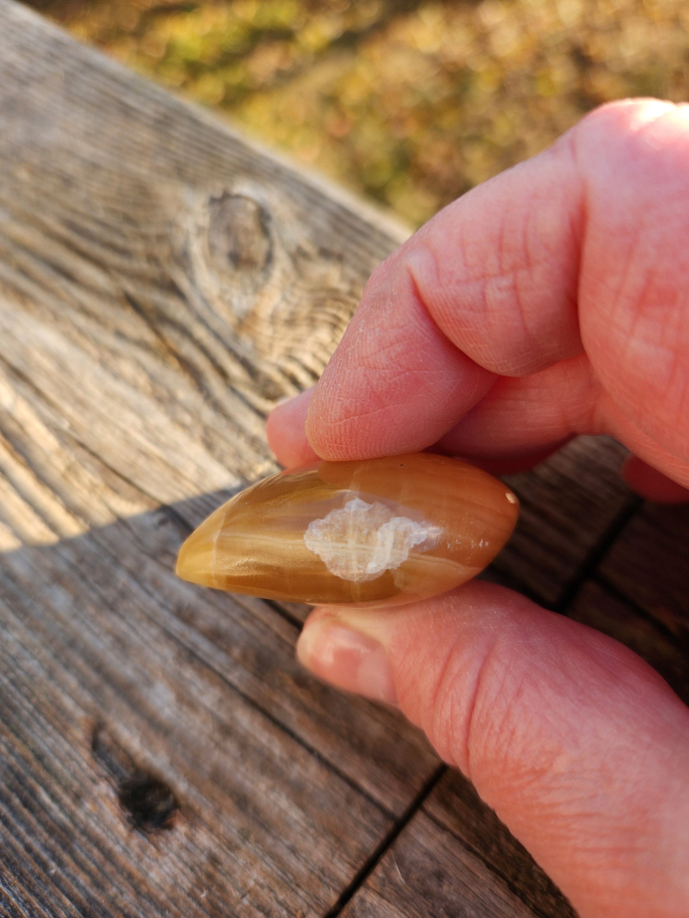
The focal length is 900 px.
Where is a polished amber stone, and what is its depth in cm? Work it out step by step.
Pixel: (354, 532)
Opposite edges: (180, 554), (516, 511)
Size in the image = √((516 - 180)² + (554 - 511)²) = 339 px
Real size ≈ 4.5 cm
Depth = focal length · real size / size in the image = 900 · 4.5 / 339 = 11.9 cm
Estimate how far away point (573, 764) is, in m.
0.105
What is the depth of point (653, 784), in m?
0.102
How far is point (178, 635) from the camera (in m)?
0.128
